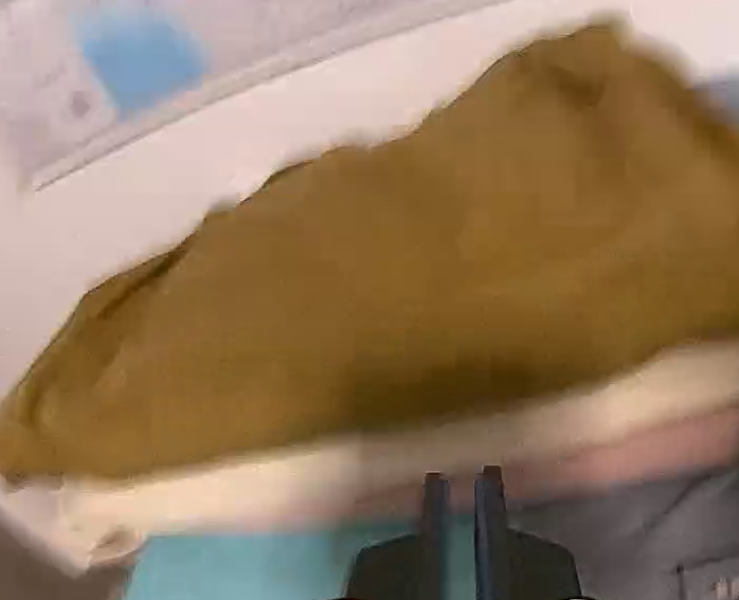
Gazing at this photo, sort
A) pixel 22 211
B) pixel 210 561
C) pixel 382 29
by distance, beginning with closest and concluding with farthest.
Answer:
pixel 210 561
pixel 382 29
pixel 22 211

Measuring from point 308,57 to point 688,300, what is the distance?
0.377 meters

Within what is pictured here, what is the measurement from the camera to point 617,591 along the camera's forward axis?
0.735 feet

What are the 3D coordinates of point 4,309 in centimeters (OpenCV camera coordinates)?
(-53.1, 1.0, 83.9)

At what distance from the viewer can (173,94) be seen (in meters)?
0.545

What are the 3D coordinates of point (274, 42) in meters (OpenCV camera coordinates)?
(-0.080, -0.205, 0.492)

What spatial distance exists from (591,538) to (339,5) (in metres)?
0.403

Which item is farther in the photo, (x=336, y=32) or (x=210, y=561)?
(x=336, y=32)

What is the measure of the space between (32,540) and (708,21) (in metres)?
1.671

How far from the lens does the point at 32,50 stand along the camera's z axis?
532 mm

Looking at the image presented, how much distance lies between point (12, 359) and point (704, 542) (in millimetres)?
998

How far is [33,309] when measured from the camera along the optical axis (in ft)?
2.689

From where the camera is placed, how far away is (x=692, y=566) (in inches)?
8.48

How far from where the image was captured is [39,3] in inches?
19.47

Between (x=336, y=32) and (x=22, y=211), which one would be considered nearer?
(x=336, y=32)

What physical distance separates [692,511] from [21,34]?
2.112 ft

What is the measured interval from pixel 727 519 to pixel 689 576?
0.028 meters

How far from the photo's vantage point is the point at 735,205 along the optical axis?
218 millimetres

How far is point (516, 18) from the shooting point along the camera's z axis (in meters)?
0.431

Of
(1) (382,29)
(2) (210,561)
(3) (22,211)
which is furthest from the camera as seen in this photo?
(3) (22,211)

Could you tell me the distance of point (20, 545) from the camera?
1.350 metres

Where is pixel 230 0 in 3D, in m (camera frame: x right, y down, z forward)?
(-0.117, -0.236, 0.473)

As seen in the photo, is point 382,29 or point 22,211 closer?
point 382,29
